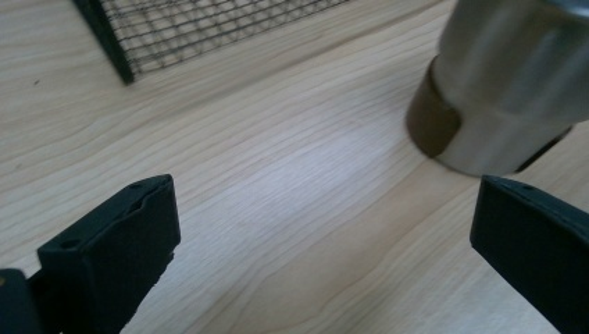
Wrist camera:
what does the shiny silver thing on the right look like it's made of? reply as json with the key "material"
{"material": "metal"}
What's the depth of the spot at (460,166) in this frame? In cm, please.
15.2 cm from the camera.
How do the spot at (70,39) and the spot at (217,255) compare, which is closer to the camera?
Pretty sure it's the spot at (217,255).
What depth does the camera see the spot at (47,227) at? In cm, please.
Looks like 12.7 cm.
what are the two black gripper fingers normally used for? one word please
grasping
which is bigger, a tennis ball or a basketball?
a basketball
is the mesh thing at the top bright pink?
no, it's black
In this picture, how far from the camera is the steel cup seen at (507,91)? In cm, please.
Estimated at 11.2 cm.
